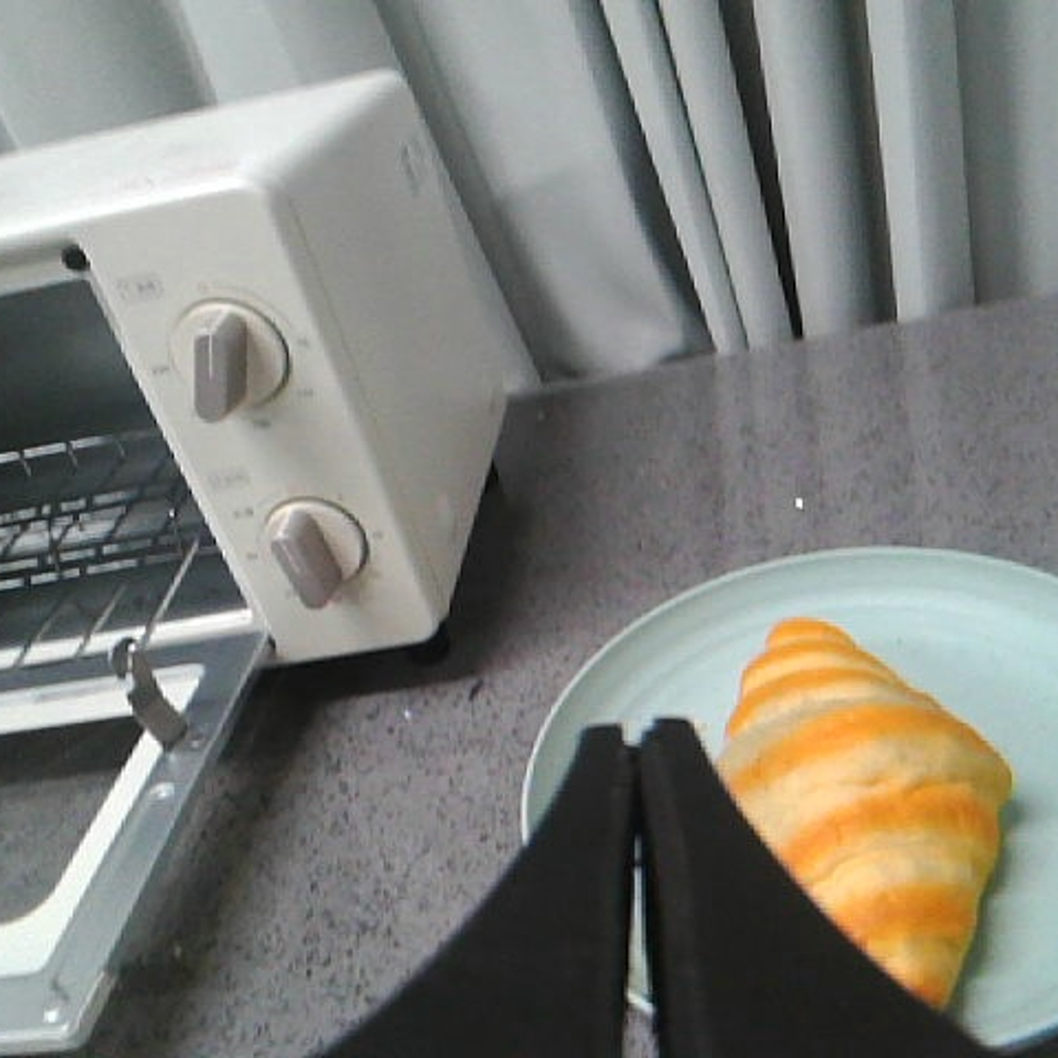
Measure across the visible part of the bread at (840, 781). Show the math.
Actual size ≈ 8.8 cm
Endpoints: (738, 702), (982, 891)
Apparent size = √((982 - 738)² + (891 - 702)²) = 309 px
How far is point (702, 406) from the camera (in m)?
0.598
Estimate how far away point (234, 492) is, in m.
0.378
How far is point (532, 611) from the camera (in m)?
0.459
